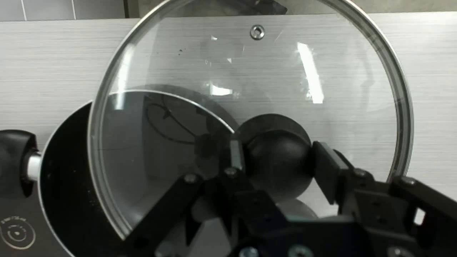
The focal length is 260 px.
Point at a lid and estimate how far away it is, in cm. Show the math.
Pixel: (161, 109)
Opposite edges: (89, 131), (398, 63)
Apparent span = √((398 − 89)² + (131 − 63)²) = 316 px
Actual span ≈ 24.1 cm
Distance = focal length × actual span ÷ apparent span = 260 × 24.1 ÷ 316 = 19.8 cm
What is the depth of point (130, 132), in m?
0.197
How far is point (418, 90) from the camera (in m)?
0.355
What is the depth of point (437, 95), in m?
0.356
